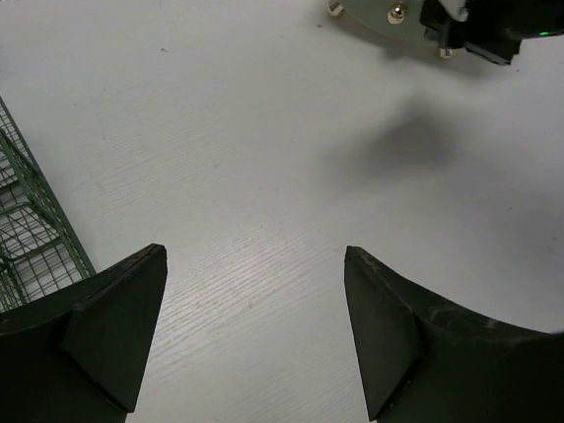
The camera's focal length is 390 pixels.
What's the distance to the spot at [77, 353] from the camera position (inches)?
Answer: Around 3 in.
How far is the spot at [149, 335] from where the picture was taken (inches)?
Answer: Its depth is about 5 in.
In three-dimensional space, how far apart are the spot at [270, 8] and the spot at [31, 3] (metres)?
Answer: Just about 0.31 m.
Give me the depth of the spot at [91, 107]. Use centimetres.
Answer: Around 43 cm.
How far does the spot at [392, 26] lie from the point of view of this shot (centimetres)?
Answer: Maybe 47 cm.
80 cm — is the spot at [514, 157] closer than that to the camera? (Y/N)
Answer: Y
